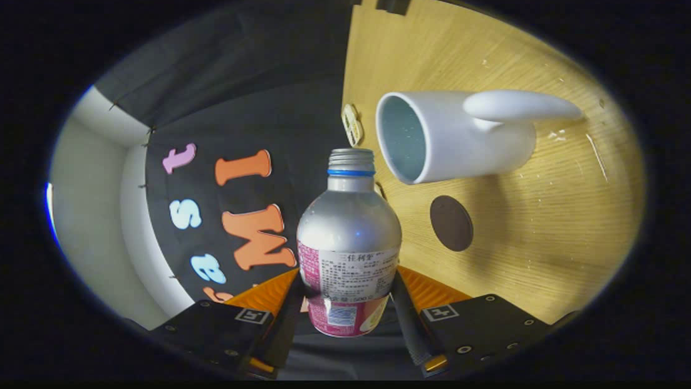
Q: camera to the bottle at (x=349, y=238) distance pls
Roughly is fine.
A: 10cm
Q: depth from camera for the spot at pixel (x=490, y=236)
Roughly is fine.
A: 20cm
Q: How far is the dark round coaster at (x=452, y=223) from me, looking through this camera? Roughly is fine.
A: 28cm
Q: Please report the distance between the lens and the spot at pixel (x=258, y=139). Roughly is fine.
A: 93cm
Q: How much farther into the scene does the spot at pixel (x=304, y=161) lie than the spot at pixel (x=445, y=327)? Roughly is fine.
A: 91cm
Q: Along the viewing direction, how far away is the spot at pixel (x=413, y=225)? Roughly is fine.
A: 44cm
